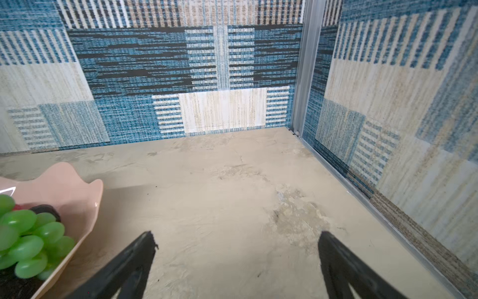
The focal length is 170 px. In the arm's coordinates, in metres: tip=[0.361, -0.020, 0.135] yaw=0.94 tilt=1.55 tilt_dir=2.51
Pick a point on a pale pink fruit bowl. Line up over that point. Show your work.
Pale pink fruit bowl: pixel (58, 188)
Going straight down, the gripper lands: below the image
Offset right in the image ≈ -0.260 m
Offset up in the image ≈ 0.134 m
Image right, in the arm's axes = (cos(yaw), sin(yaw)) = (cos(0.94), sin(0.94)) = (0.590, 0.808)
Image up, in the arm's axes = (-sin(yaw), cos(yaw)) = (-0.808, 0.590)
Move = offset right × image right + offset up × image up = -0.260 × (0.590, 0.808) + 0.134 × (-0.808, 0.590) = (-0.262, -0.131) m
Goal = tip + move = (0.361, -0.020) + (-0.262, -0.131) = (0.099, -0.151) m
Distance to move = √((-0.262)² + (-0.131)²) = 0.293 m
Lined up to begin with (within 0.02 m)? 0.293 ≥ 0.02, so no
